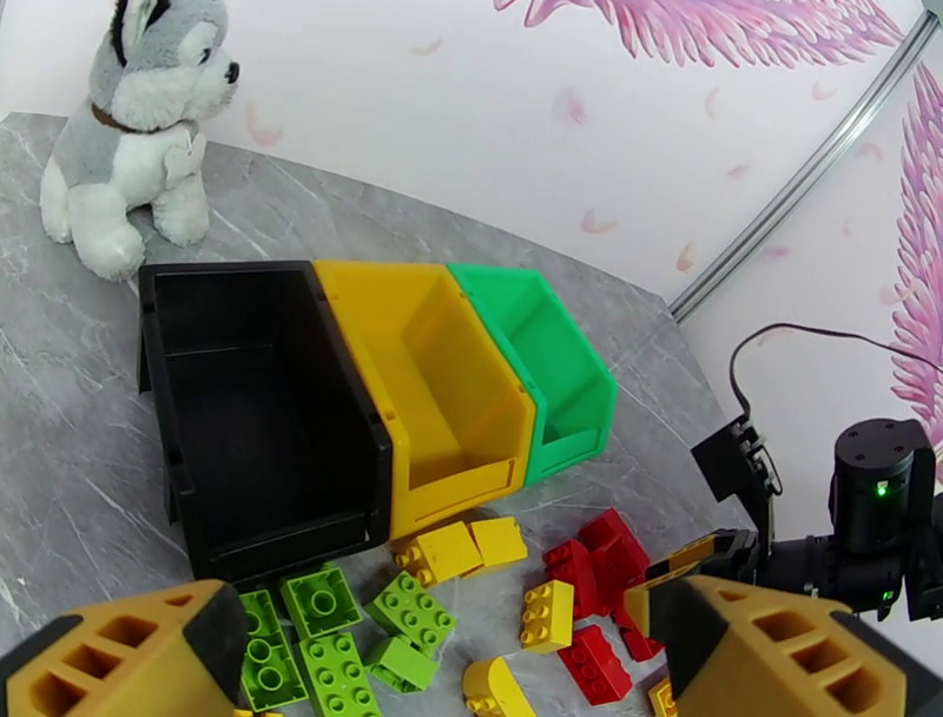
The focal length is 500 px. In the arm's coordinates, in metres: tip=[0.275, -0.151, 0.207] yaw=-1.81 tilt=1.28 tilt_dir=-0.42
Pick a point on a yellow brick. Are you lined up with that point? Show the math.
Yellow brick: at (436, 556)
Spot straight below the gripper: (280, 672)
Gap right in the picture ~ 0.085 m
Gap up in the picture ~ 0.087 m
Picture right, in the arm's axes = (cos(yaw), sin(yaw)) = (cos(-1.81), sin(-1.81)) = (-0.237, -0.972)
Picture up, in the arm's axes = (-sin(yaw), cos(yaw)) = (0.972, -0.237)
Move = gap right * picture right + gap up * picture up = 0.085 * (-0.237, -0.972) + 0.087 * (0.972, -0.237) = (0.064, -0.103) m
Goal = tip + move = (0.275, -0.151) + (0.064, -0.103) = (0.339, -0.254) m
Distance to move = sqrt(0.064**2 + (-0.103)**2) = 0.121 m
Lined up (within 0.02 m)? 0.121 >= 0.02, so no
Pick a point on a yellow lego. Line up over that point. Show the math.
Yellow lego: at (548, 603)
Spot straight below the gripper: (280, 672)
Gap right in the picture ~ 0.174 m
Gap up in the picture ~ 0.066 m
Picture right, in the arm's axes = (cos(yaw), sin(yaw)) = (cos(-1.81), sin(-1.81)) = (-0.237, -0.972)
Picture up, in the arm's axes = (-sin(yaw), cos(yaw)) = (0.972, -0.237)
Move = gap right * picture right + gap up * picture up = 0.174 * (-0.237, -0.972) + 0.066 * (0.972, -0.237) = (0.023, -0.185) m
Goal = tip + move = (0.275, -0.151) + (0.023, -0.185) = (0.298, -0.336) m
Distance to move = sqrt(0.023**2 + (-0.185)**2) = 0.186 m
Lined up to begin with (within 0.02 m)? 0.186 >= 0.02, so no
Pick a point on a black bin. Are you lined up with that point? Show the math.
Black bin: at (272, 434)
Spot straight below the gripper: (280, 672)
Gap right in the picture ~ -0.025 m
Gap up in the picture ~ 0.154 m
Picture right, in the arm's axes = (cos(yaw), sin(yaw)) = (cos(-1.81), sin(-1.81)) = (-0.237, -0.972)
Picture up, in the arm's axes = (-sin(yaw), cos(yaw)) = (0.972, -0.237)
Move = gap right * picture right + gap up * picture up = -0.025 * (-0.237, -0.972) + 0.154 * (0.972, -0.237) = (0.156, -0.012) m
Goal = tip + move = (0.275, -0.151) + (0.156, -0.012) = (0.431, -0.163) m
Distance to move = sqrt(0.156**2 + (-0.012)**2) = 0.156 m
Lined up (within 0.02 m)? 0.156 >= 0.02, so no
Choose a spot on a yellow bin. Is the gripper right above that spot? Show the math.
Yellow bin: at (456, 409)
Spot straight below the gripper: (280, 672)
Gap right in the picture ~ 0.106 m
Gap up in the picture ~ 0.216 m
Picture right, in the arm's axes = (cos(yaw), sin(yaw)) = (cos(-1.81), sin(-1.81)) = (-0.237, -0.972)
Picture up, in the arm's axes = (-sin(yaw), cos(yaw)) = (0.972, -0.237)
Move = gap right * picture right + gap up * picture up = 0.106 * (-0.237, -0.972) + 0.216 * (0.972, -0.237) = (0.185, -0.154) m
Goal = tip + move = (0.275, -0.151) + (0.185, -0.154) = (0.460, -0.305) m
Distance to move = sqrt(0.185**2 + (-0.154)**2) = 0.241 m
Lined up (within 0.02 m)? 0.241 >= 0.02, so no
